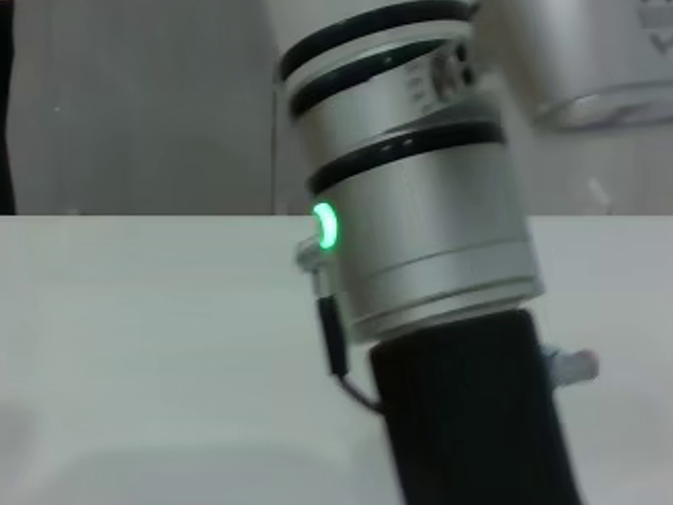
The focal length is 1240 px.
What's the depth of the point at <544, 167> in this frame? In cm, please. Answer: 152 centimetres
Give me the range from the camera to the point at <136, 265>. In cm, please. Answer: 68 centimetres
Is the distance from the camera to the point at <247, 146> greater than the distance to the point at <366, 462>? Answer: Yes
